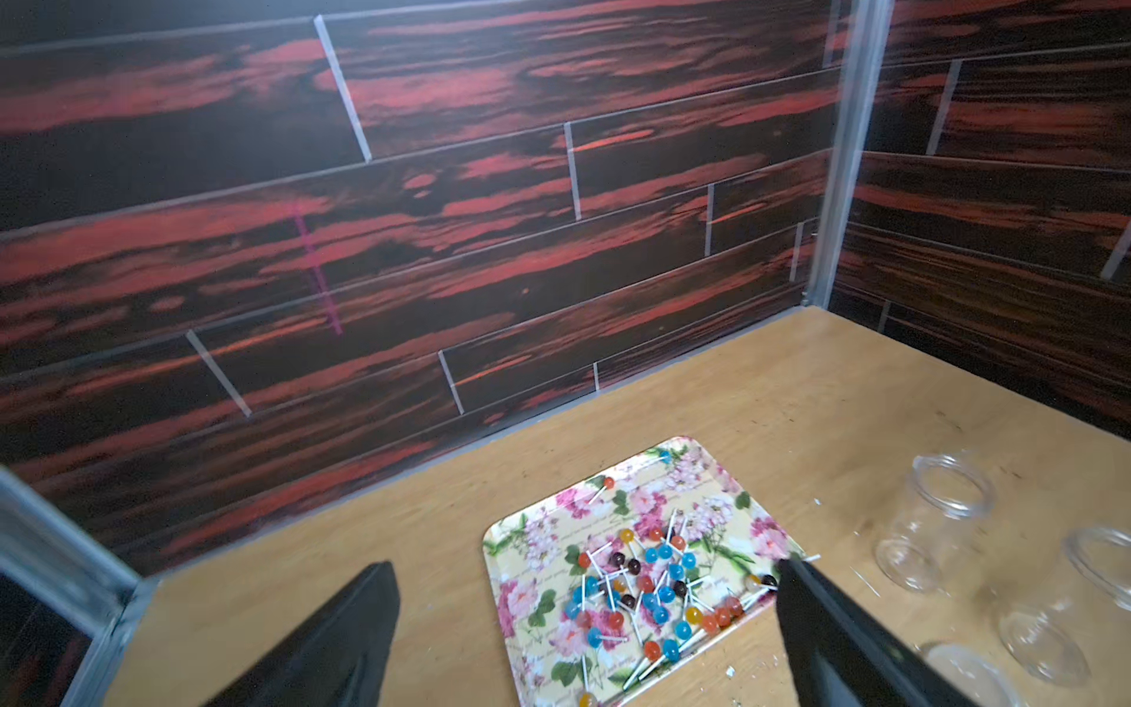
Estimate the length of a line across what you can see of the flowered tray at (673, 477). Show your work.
Physical size ~ 29.8 cm
Edge pixels: (504, 639), (766, 513)
Size in pixels = sqrt((766 - 504)**2 + (639 - 513)**2) = 291 px
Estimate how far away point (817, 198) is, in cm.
70.8
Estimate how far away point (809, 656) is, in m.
0.068
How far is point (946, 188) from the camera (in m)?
0.581
